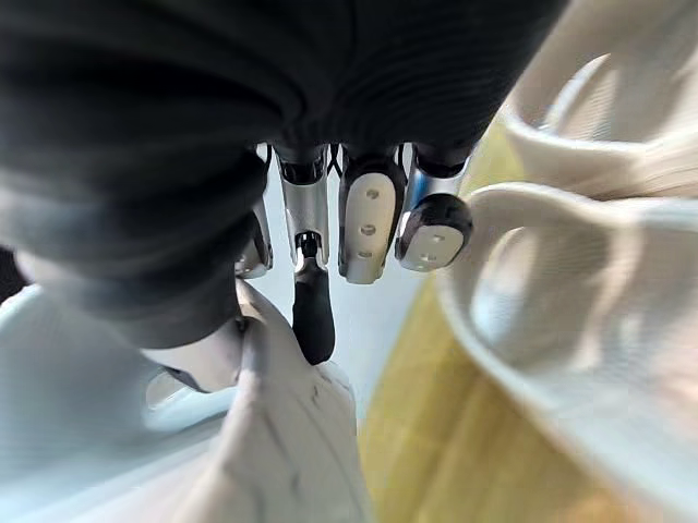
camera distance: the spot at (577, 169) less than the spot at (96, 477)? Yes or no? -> no
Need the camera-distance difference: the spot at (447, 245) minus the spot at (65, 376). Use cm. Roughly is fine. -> The spot at (447, 245) is 2 cm farther back.
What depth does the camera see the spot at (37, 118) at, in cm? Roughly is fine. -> Its depth is about 4 cm.
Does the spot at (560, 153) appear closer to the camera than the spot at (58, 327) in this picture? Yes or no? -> no
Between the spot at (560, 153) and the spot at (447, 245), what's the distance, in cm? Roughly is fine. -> Roughly 9 cm in a straight line.
